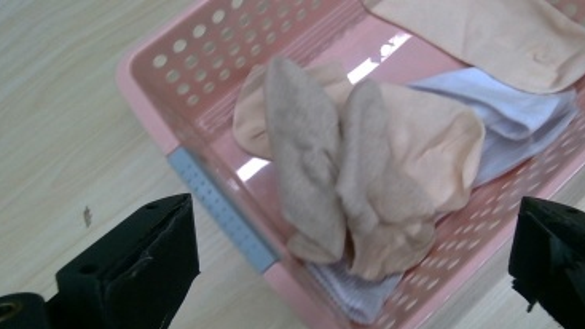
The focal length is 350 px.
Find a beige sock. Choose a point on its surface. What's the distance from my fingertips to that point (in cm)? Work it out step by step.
Where the fingertips would meet: pixel (351, 214), depth ≈ 11.4 cm
Beige sock: pixel (302, 115), depth ≈ 21.3 cm
Ahead = object depth - fingertip depth = 21.3 - 11.4 = 9.9 cm
Right of the fingertips ≈ -2.2 cm
Down from the fingertips ≈ -5.4 cm
Straight-line distance = sqrt(ahead^2 + right^2 + down^2) = sqrt(9.9^2 + (-2.2)^2 + (-5.4)^2) = 11.5 cm
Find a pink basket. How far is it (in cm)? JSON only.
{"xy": [184, 69], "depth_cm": 22.6}
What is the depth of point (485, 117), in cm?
23.3
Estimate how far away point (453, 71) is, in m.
0.272
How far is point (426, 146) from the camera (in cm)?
23.6
